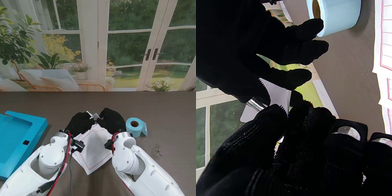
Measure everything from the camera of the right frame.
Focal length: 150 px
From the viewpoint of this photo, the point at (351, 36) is 29.1cm away.
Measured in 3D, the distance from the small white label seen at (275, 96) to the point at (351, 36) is 21.7cm.
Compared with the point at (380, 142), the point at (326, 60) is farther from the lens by 39.7cm.
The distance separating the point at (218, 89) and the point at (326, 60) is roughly 40.3cm.
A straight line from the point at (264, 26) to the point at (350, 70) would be 23.6cm long.
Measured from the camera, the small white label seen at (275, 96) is 16.6cm away.
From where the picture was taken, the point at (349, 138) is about 6.8cm away.
